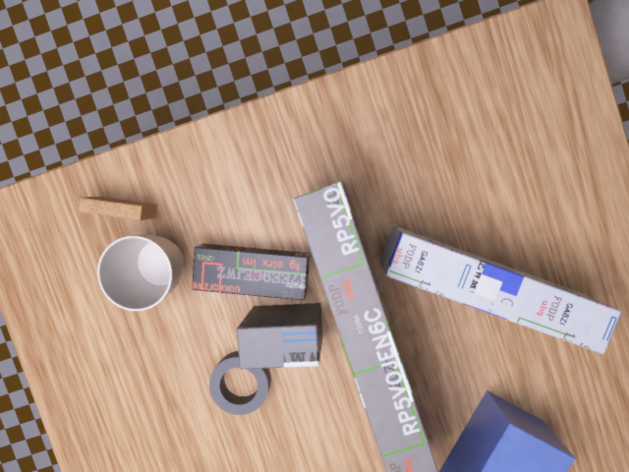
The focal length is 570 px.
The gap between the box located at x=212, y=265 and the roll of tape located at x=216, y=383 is 5.5 centimetres.
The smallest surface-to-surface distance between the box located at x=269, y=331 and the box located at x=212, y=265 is 0.8 centimetres.
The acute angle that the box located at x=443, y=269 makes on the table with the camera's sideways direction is 20 degrees.
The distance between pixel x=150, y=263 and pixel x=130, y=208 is 5.7 centimetres.
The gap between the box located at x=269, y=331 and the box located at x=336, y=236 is 1.7 centimetres.
